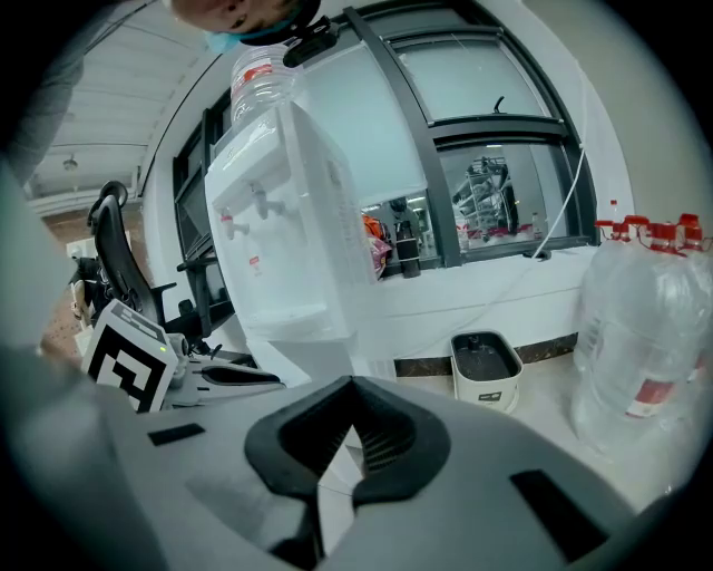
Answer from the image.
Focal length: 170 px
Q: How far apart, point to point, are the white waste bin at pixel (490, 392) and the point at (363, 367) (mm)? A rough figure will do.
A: about 320 millimetres
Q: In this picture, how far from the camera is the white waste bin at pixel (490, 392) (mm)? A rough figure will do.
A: about 306 millimetres
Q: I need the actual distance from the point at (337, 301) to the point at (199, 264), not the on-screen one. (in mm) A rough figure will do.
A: about 710 millimetres
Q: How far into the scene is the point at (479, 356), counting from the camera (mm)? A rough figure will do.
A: about 463 millimetres
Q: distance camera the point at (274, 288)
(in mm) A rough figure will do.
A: about 329 millimetres
